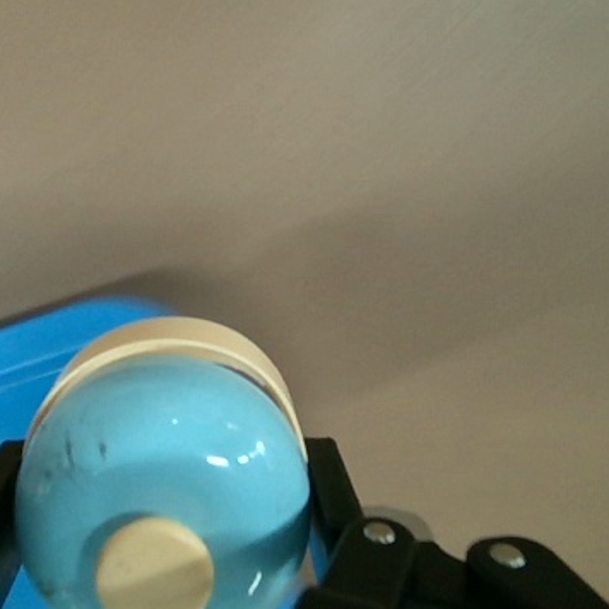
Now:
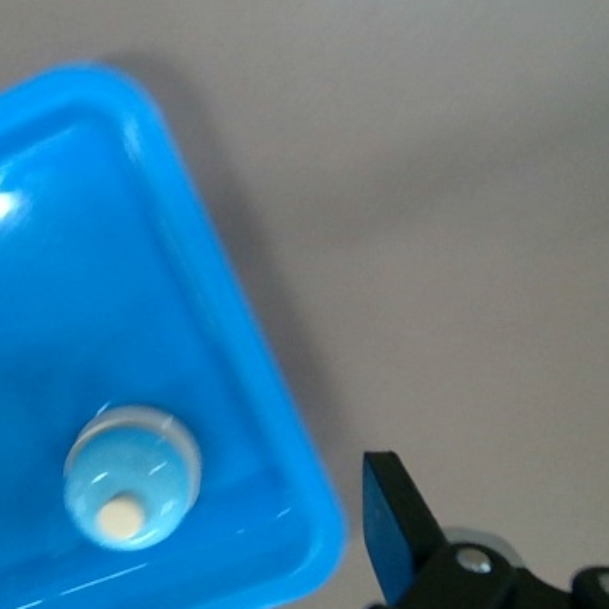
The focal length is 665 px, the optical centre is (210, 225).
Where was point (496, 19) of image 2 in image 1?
[587, 290]
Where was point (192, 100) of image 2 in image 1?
hidden
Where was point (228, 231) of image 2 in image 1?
hidden
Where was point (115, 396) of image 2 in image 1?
out of view
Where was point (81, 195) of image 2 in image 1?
hidden
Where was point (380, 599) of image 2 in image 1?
on the gripper
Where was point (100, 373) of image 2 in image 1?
out of view
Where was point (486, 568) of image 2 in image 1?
on the gripper
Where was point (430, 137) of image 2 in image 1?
[501, 412]
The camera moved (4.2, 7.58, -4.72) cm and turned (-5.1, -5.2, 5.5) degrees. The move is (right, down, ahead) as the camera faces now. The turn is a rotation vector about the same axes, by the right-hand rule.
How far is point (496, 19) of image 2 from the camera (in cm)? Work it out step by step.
In image 1: (587, 290)
Lens distortion: small
With the camera's turn undone = (587, 290) rotated by (5.1, 5.2, -5.5) degrees = (672, 191)
Disparity in x = 672 − 496 = 176 px
Pixels from centre = 672 − 210 = 462 px
Depth = (focal length × move right − pixels from centre × move ahead) / disparity = (665 × 4.2 − 462 × (-4.72)) / 176 = (2793 − (-2180.64)) / 176 = 4973.64 / 176 = 28.3 cm
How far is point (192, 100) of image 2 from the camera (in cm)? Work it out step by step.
In image 1: hidden, so can't triangulate
Depth by eye ≈ 29.6 cm
